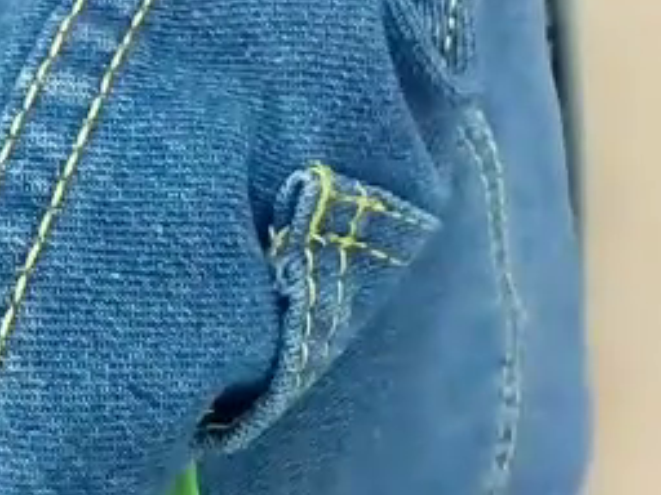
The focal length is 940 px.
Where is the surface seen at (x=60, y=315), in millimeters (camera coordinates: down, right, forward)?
(7, -26, 90)

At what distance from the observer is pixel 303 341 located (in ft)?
0.358

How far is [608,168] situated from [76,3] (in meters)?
0.364

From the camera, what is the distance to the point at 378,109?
0.106m

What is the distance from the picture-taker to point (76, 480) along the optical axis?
9.4 cm

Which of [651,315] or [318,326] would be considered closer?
[318,326]

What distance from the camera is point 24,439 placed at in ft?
0.298

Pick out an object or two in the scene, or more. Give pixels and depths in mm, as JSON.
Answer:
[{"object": "jeans", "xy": [94, 197], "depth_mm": 91}]

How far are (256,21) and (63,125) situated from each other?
25 millimetres

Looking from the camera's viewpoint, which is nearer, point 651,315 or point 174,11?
point 174,11

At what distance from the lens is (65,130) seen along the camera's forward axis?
0.091 meters

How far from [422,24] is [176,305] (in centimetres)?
4.7

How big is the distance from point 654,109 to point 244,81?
36.3 centimetres

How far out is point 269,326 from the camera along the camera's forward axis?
10.2 centimetres

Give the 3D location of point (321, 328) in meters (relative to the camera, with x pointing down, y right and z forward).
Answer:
(0.010, -0.001, 0.111)

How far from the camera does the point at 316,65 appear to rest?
0.338ft

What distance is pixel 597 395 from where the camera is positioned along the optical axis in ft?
1.429

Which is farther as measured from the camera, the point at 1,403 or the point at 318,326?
the point at 318,326
